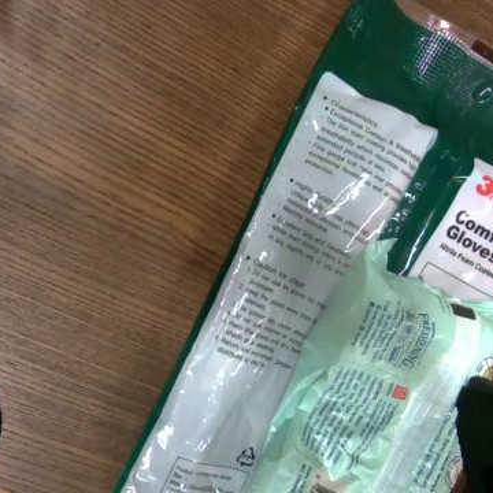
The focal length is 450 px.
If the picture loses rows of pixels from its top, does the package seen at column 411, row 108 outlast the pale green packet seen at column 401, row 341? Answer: no
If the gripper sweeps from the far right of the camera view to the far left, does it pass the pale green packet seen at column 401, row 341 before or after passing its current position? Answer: before
